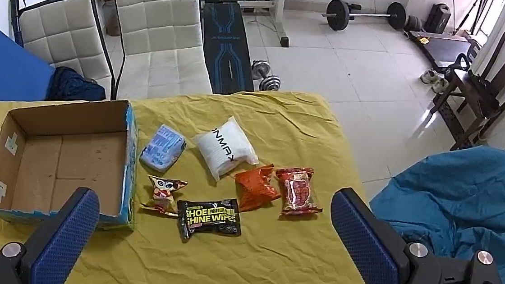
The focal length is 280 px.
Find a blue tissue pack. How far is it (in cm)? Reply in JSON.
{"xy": [165, 146], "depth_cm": 66.4}
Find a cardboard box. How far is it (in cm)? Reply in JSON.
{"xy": [50, 150], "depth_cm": 65.9}
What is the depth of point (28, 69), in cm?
95.0
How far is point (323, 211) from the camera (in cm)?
57.6
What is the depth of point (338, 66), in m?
1.991
